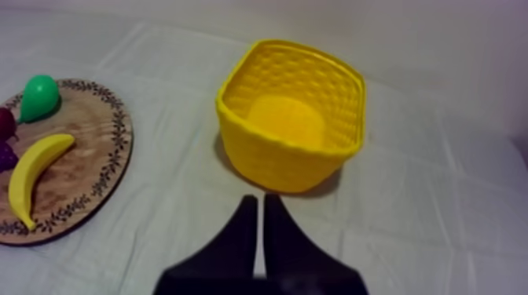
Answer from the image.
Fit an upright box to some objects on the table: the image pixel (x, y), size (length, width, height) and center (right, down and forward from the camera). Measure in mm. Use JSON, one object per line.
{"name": "yellow basket", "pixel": [291, 114], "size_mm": [222, 182, 109], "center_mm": [39, -48, 430]}

